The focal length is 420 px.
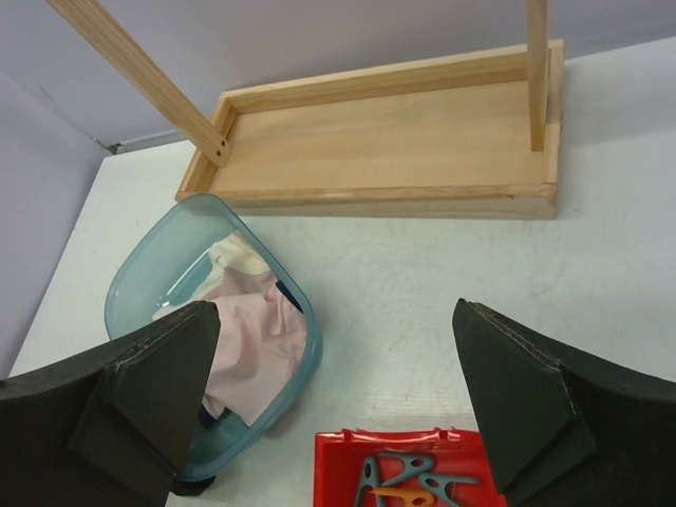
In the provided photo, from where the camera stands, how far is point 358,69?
680mm

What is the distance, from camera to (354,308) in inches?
20.75

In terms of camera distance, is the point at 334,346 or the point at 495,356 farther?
the point at 334,346

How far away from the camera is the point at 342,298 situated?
0.541 meters

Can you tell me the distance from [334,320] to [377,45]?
1.391 feet

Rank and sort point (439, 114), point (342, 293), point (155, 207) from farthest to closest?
point (155, 207) → point (439, 114) → point (342, 293)

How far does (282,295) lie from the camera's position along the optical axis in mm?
490

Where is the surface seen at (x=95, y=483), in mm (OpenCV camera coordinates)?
(-43, 41, 74)

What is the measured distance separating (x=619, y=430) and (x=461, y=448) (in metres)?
0.369

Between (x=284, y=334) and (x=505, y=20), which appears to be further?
(x=505, y=20)

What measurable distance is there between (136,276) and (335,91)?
427 mm

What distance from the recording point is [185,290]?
2.156ft

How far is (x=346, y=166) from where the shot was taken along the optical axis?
0.630 meters

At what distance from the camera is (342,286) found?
1.798ft

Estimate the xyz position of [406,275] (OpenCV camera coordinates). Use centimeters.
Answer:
(8.7, 2.9, 51.9)

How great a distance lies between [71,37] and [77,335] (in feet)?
1.670

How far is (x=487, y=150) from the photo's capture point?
1.790 feet

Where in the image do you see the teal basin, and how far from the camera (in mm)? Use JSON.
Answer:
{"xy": [160, 277], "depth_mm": 651}
